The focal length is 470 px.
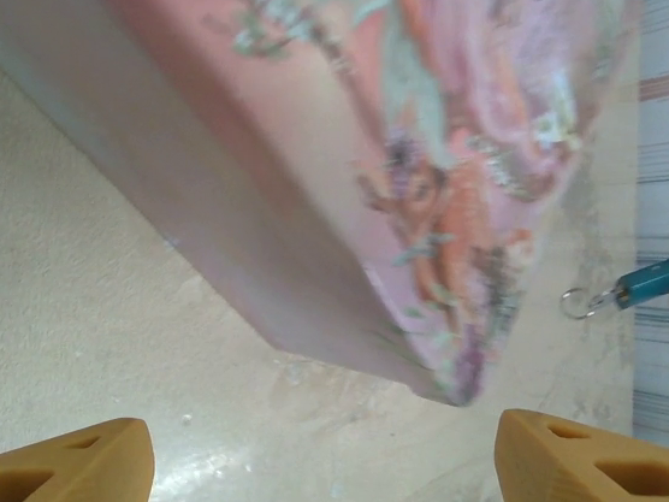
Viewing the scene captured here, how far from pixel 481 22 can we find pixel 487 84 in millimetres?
18

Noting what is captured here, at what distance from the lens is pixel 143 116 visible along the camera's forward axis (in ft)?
0.33

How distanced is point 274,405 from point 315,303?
0.274 feet

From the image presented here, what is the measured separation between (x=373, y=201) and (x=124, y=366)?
102 mm

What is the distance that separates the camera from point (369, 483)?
0.782 feet

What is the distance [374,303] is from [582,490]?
0.187 feet

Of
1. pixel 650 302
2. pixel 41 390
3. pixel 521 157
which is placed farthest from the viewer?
pixel 650 302

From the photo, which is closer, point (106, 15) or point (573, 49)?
point (106, 15)

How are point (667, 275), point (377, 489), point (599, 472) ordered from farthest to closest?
1. point (377, 489)
2. point (667, 275)
3. point (599, 472)

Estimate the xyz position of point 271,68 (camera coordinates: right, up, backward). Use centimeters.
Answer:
(-1.2, 3.3, -8.6)

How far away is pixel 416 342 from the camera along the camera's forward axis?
11.9 cm

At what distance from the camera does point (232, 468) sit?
0.590 feet

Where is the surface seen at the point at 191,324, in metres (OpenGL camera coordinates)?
(-0.052, -0.027, -0.167)

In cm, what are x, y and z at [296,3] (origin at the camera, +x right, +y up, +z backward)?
(-0.7, 4.7, -8.9)

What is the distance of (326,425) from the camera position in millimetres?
216

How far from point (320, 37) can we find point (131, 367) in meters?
0.12

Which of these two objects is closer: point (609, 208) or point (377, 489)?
point (377, 489)

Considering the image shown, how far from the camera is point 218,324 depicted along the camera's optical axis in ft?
0.57

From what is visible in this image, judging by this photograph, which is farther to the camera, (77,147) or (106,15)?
(77,147)

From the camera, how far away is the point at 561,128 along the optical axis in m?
0.18

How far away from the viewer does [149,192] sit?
0.441 ft

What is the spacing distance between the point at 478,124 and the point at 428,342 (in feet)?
0.22

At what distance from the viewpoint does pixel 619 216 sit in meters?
0.53
